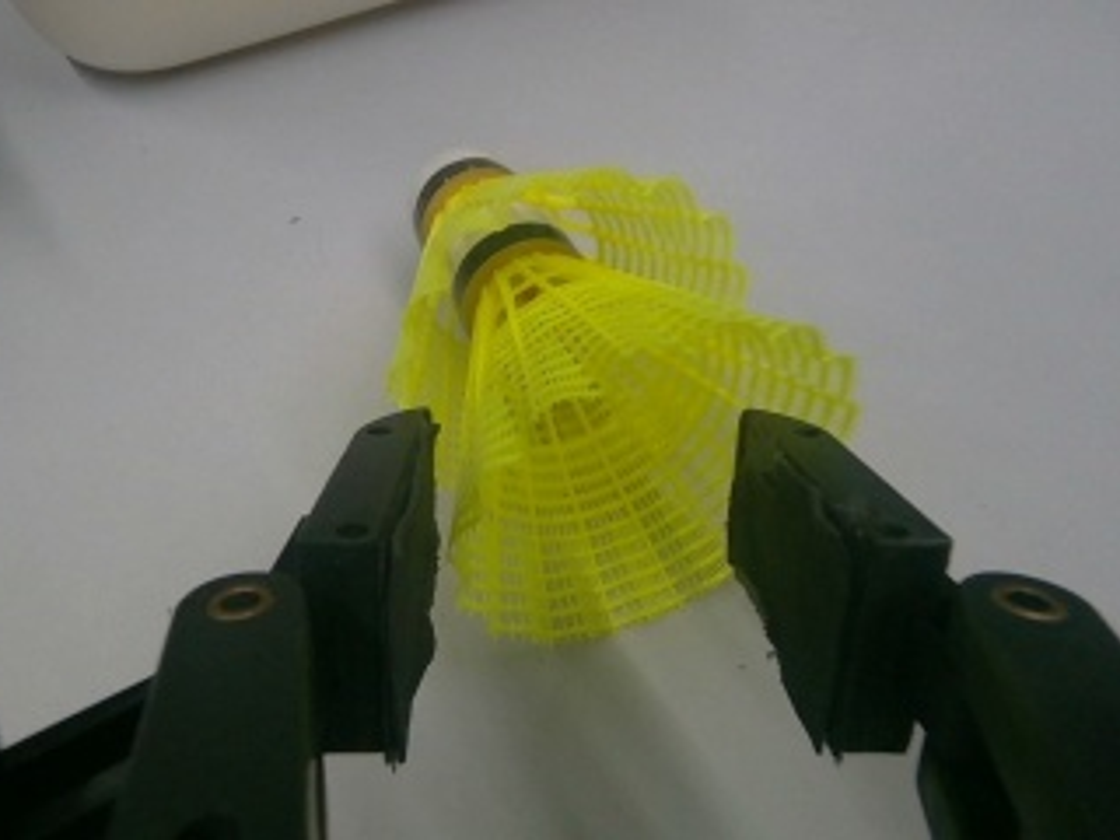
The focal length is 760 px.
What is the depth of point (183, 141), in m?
0.209
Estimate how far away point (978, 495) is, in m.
0.149
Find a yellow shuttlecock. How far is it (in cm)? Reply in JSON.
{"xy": [586, 358], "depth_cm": 9.5}
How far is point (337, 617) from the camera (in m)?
0.071
